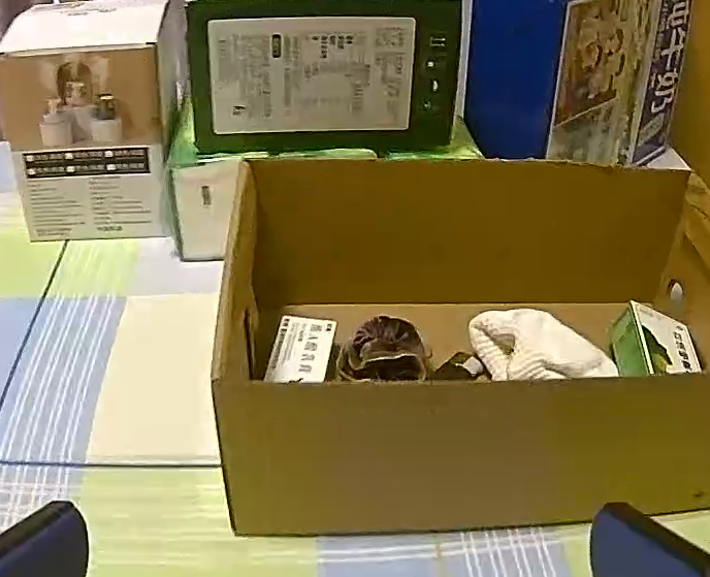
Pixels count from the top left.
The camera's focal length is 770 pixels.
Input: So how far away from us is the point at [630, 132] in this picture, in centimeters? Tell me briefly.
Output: It's 74.4 cm away.
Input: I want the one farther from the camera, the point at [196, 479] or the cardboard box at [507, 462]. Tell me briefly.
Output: The point at [196, 479], it's more distant.
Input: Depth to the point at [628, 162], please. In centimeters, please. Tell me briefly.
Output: 77.5 cm.
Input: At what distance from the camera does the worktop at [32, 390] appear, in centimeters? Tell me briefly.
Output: 53.7 cm or so.
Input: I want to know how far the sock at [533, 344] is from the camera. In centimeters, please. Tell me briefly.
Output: That's 52.5 cm.
